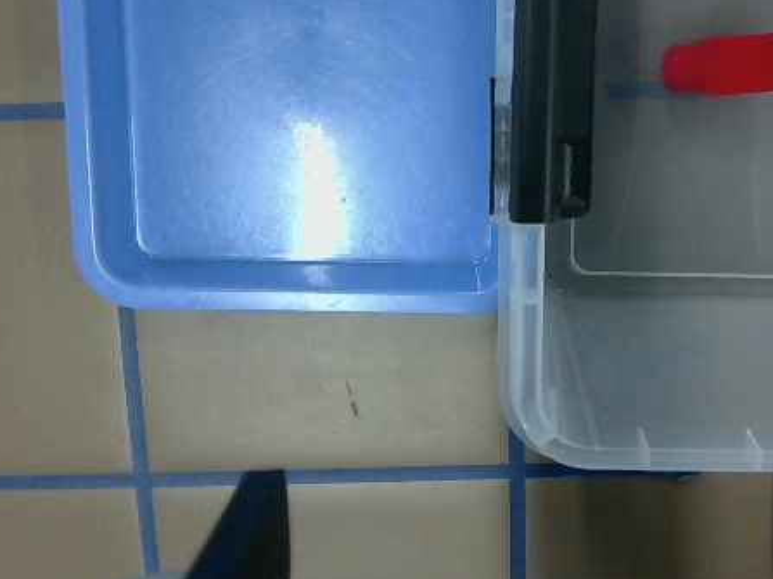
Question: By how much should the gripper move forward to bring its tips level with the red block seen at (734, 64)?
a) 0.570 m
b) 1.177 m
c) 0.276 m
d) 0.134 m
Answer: c

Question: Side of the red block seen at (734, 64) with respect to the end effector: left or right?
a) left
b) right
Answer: b

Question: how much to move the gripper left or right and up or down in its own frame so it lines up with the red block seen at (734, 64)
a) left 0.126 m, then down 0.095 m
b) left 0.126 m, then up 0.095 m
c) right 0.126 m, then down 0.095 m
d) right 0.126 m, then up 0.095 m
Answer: d

